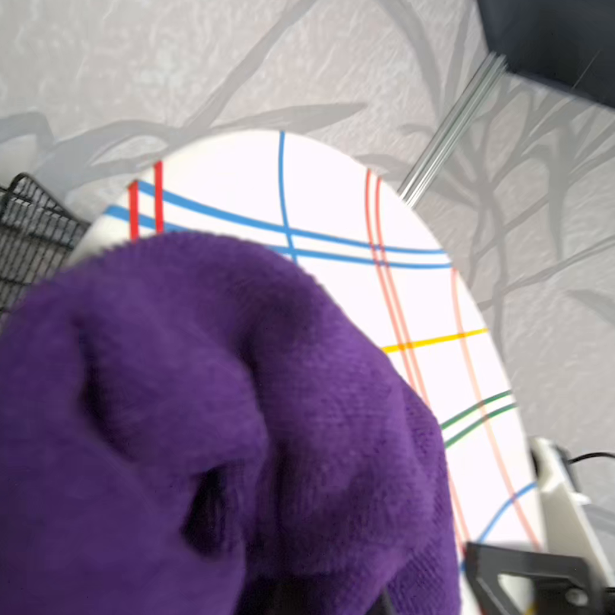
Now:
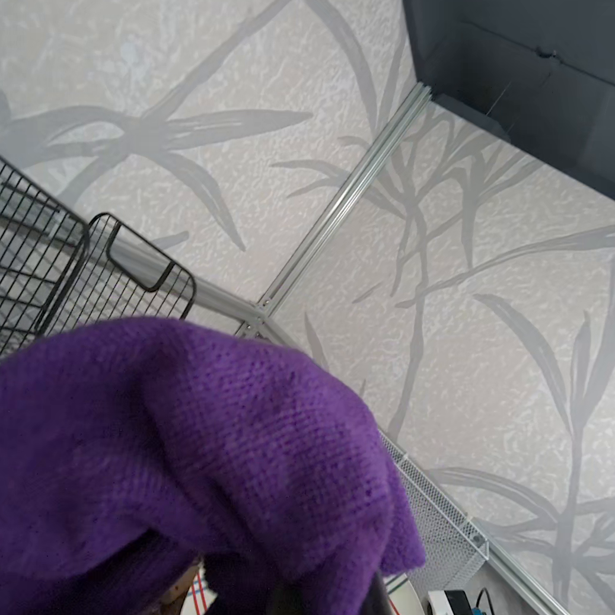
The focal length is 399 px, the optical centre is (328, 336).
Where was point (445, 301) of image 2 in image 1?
[529, 301]
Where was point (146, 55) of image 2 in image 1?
[182, 60]
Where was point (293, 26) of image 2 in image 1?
[340, 7]
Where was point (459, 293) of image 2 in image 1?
[547, 290]
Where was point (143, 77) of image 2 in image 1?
[181, 84]
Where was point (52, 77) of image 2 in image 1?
[90, 95]
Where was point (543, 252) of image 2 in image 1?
out of view
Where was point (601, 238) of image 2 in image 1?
out of view
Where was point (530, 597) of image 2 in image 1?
out of view
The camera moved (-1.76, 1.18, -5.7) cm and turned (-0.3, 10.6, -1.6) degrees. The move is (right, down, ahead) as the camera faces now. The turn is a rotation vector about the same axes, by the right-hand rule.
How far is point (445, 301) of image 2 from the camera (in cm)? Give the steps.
Same point in image 1: (529, 301)
Lens distortion: small
Without the rotation = (529, 301) rotated by (0.3, -10.6, 1.6) degrees = (444, 306)
Parallax in y = 306 - 301 = 5 px, too small to triangulate
Depth by eye: about 76.3 cm
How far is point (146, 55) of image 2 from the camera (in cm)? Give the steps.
Same point in image 1: (182, 60)
Lens distortion: small, but non-square pixels can throw off triangulation
Depth by eye: about 43.2 cm
